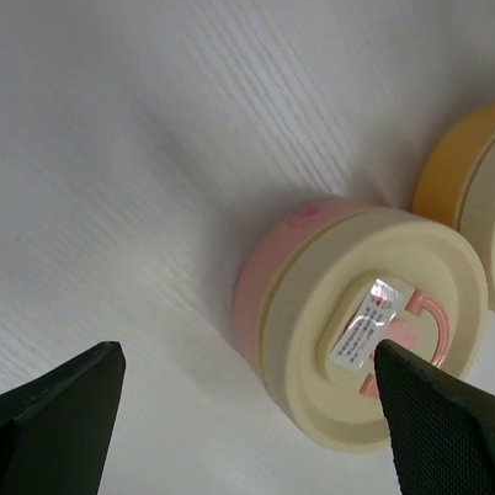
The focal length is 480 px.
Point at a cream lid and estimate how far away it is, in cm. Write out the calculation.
Pixel: (395, 275)
Edge pixels: (280, 404), (464, 240)
Size in pixels = sqrt((464 - 280)**2 + (404 - 240)**2) = 246 px
Actual size ~ 11.1 cm
Distance from the camera = focal length * actual size / size in pixels = 480 * 11.1 / 246 = 21.7 cm
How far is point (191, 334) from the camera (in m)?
0.253
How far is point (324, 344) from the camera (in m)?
0.208
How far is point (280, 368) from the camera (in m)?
0.204
